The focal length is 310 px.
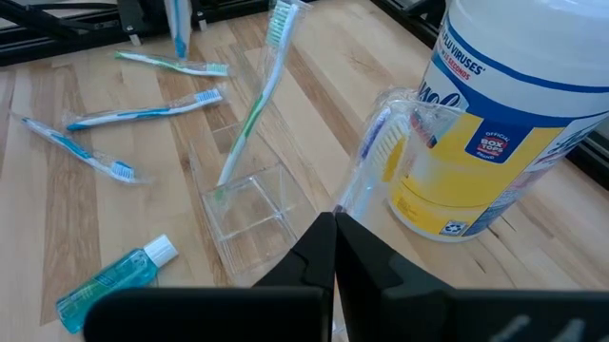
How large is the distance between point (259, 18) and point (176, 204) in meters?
0.38

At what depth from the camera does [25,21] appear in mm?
416

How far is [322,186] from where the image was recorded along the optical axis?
0.32 metres

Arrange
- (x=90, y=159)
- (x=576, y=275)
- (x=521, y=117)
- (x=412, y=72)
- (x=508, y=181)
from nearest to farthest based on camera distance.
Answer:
(x=521, y=117) < (x=508, y=181) < (x=576, y=275) < (x=90, y=159) < (x=412, y=72)

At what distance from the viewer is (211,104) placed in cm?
39.7

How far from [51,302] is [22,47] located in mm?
392

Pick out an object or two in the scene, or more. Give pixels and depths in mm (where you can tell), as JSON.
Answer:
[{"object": "green-white toothbrush", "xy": [254, 108]}, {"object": "wrapped brush", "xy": [374, 162], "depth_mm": 146}]

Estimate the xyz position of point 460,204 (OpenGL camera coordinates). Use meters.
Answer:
(0.118, -0.024, -0.234)

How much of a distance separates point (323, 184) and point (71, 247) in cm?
24.3

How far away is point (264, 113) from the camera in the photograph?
38.9cm

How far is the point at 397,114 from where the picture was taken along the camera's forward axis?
13.4 centimetres

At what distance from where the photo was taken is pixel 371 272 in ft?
0.21

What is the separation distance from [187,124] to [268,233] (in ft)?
0.58

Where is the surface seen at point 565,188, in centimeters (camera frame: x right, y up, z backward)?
(27.8, -1.7, -32.7)

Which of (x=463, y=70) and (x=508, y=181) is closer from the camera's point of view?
(x=463, y=70)

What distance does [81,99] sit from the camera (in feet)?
1.31

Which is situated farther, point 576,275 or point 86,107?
point 86,107

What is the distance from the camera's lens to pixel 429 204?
252mm
